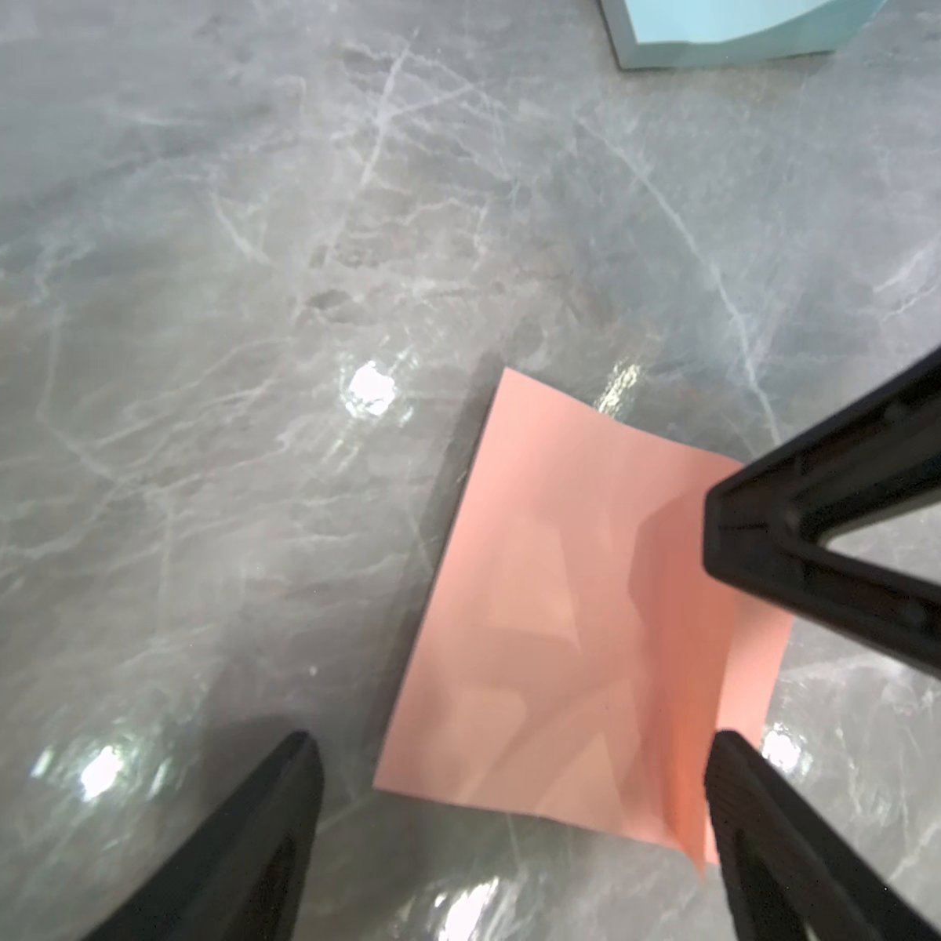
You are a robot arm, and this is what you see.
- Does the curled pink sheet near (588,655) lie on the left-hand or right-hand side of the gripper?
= right
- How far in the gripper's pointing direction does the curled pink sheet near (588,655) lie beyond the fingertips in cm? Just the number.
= 2.1
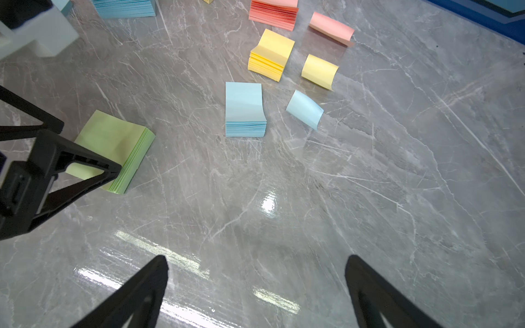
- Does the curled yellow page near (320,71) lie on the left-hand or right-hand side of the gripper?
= right
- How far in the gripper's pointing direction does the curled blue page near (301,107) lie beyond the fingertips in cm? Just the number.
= 21.2
